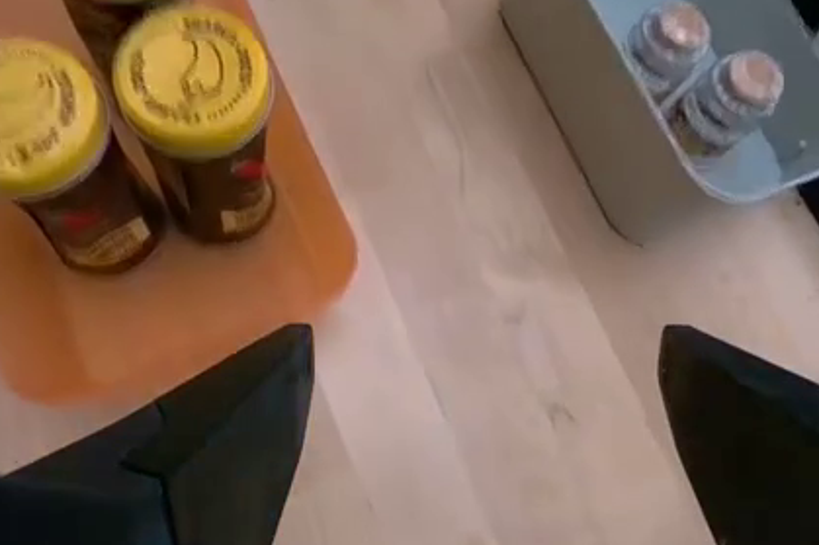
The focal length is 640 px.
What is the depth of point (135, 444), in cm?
6.5
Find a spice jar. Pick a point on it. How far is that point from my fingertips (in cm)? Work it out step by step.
Where the fingertips would meet: at (491, 348), depth ≈ 10.9 cm
Spice jar: at (18, 129), depth ≈ 18.6 cm
Ahead = object depth - fingertip depth = 18.6 - 10.9 = 7.7 cm
Right of the fingertips ≈ -13.2 cm
Down from the fingertips ≈ -5.1 cm
Straight-line distance = sqrt(ahead^2 + right^2 + down^2) = sqrt(7.7^2 + (-13.2)^2 + (-5.1)^2) = 16.1 cm
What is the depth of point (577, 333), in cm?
31.8
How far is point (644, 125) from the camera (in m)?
0.283
